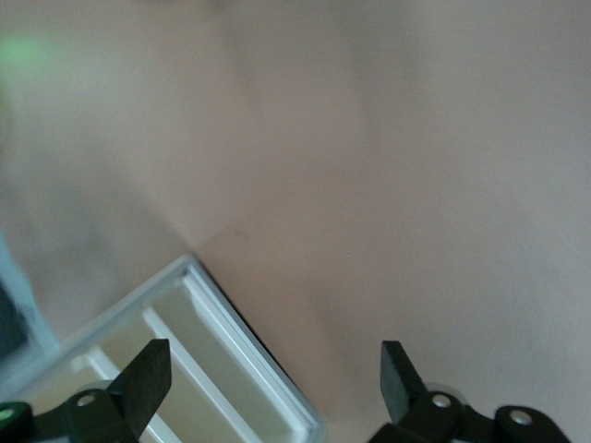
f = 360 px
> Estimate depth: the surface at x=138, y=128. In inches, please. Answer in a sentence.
The surface at x=138, y=128 lies at roughly 15.5in from the camera.
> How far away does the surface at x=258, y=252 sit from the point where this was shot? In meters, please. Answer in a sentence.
Seen from the camera, the surface at x=258, y=252 lies at a depth of 0.395m.
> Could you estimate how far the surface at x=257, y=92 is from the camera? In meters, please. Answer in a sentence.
Along the camera's viewing axis, the surface at x=257, y=92 is 0.322m out.
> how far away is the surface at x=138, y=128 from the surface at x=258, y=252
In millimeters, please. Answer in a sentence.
The actual distance between the surface at x=258, y=252 and the surface at x=138, y=128 is close to 191mm.
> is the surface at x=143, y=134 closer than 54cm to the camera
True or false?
true
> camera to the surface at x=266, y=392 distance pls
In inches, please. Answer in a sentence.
Looking through the camera, the surface at x=266, y=392 is about 17.5in away.
